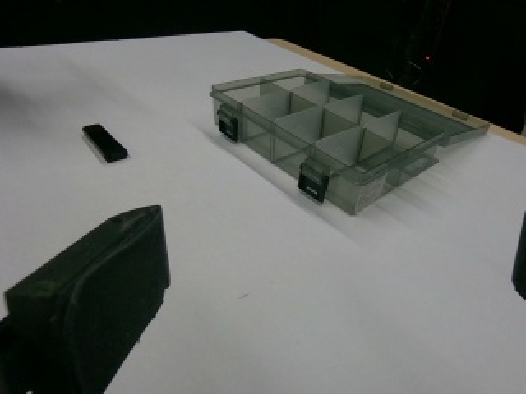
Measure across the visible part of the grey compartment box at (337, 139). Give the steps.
Real span ≈ 21.1 cm
Edges: (212, 97), (423, 169)
Span in pixels = √((423 − 212)² + (169 − 97)²) = 223 px
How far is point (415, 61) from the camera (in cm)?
171.3
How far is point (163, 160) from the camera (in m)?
0.312
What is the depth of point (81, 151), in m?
0.307
